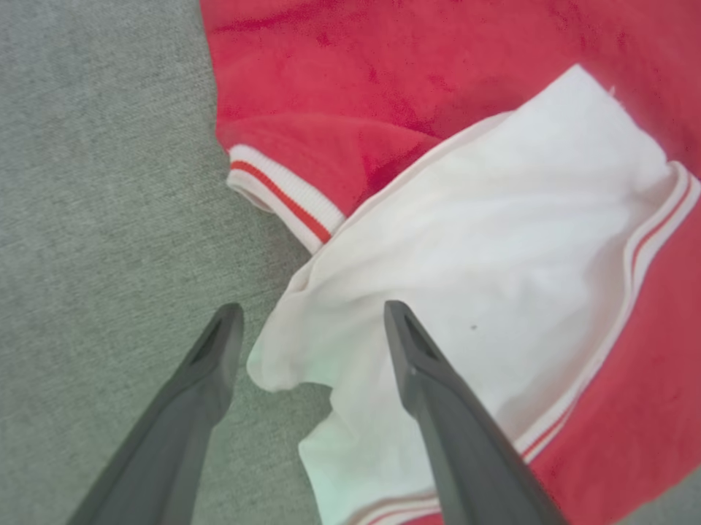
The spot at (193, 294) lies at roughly 0.12 metres from the camera.
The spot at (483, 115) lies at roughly 0.13 metres from the camera.
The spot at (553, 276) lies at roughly 0.12 metres from the camera.
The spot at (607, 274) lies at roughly 0.13 metres from the camera.
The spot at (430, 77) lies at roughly 0.12 metres from the camera.
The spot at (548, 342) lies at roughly 0.13 metres from the camera.
